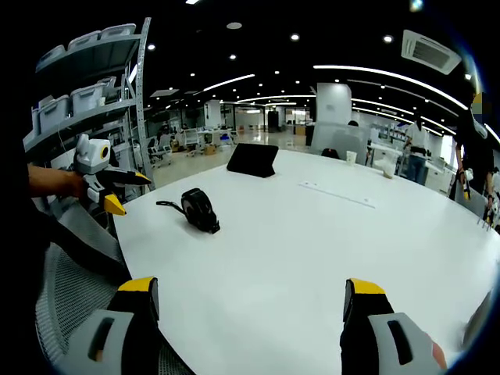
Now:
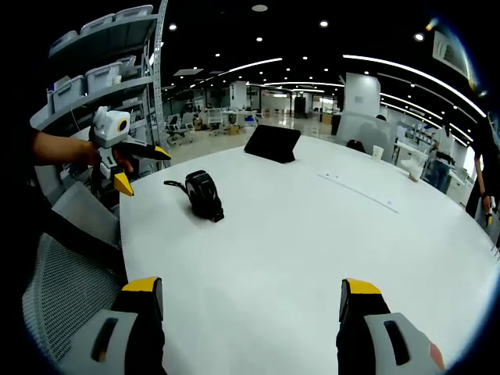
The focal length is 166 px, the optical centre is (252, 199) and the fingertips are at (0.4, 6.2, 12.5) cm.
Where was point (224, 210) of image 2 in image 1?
[219, 223]
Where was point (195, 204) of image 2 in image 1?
[192, 219]
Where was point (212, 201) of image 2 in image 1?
[208, 215]
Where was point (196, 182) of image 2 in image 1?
[193, 199]
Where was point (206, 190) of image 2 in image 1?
[203, 205]
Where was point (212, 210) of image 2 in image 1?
[208, 223]
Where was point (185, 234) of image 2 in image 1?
[183, 248]
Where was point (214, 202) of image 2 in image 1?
[210, 216]
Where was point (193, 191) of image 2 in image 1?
[190, 207]
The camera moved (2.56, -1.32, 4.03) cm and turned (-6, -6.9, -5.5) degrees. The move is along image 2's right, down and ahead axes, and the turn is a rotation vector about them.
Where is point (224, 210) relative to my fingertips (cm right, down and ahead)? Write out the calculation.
Match in image 1: (219, 223)
Lens distortion: small
With the camera's turn undone = (219, 223) rotated by (6, 6.9, 5.5) degrees = (238, 203)
Shift in x = 238 - 224 = 14 px
Pixels from centre = 238 - 252 = -14 px
Depth = (focal length * move right - pixels from centre * move ahead) / shift = (166 * 2.56 - (-14) * 4.03) / 14 = (424.96 - (-56.42)) / 14 = 481.38 / 14 = 34.4 cm
Right of the camera ≈ -5.9 cm
Down from the camera ≈ 2.4 cm
Offset = (right, down, depth) - fingertips = (-5.9, 2.4, 34.4) - (0.4, 6.2, 12.5) = (-6.3, -3.8, 21.9) cm
Between the fingers? no
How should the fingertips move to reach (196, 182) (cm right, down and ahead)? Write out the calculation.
Match in image 1: (193, 199)
Lens distortion: small
With the camera's turn undone = (193, 199) rotated by (6, 6.9, 5.5) degrees = (215, 177)
Shift in x = 215 - 196 = 19 px
Pixels from centre = 215 - 252 = -37 px
Depth = (focal length * move right - pixels from centre * move ahead) / shift = (166 * 2.56 - (-37) * 4.03) / 19 = (424.96 - (-149.11)) / 19 = 574.07 / 19 = 30.2 cm
Right of the camera ≈ -10.6 cm
Down from the camera ≈ -3.2 cm
Offset = (right, down, depth) - fingertips = (-10.6, -3.2, 30.2) - (0.4, 6.2, 12.5) = (-11.0, -9.4, 17.7) cm
Between the fingers? no
